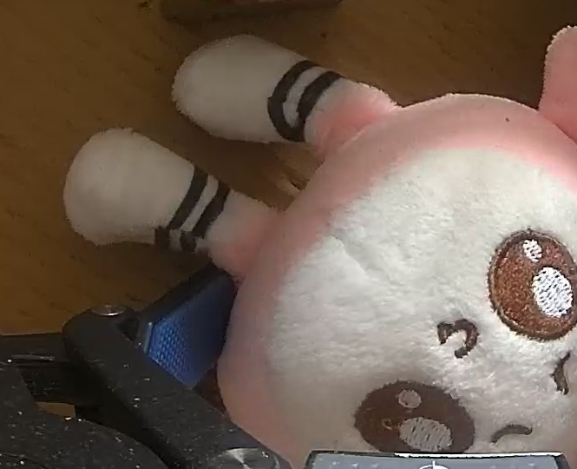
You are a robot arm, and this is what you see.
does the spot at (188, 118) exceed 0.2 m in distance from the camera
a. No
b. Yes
a

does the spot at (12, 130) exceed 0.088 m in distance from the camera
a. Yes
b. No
a

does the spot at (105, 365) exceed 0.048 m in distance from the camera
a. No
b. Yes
b

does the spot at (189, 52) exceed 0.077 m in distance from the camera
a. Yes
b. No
a

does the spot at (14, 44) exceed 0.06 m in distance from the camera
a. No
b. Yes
b

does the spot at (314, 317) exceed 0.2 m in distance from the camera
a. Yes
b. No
b

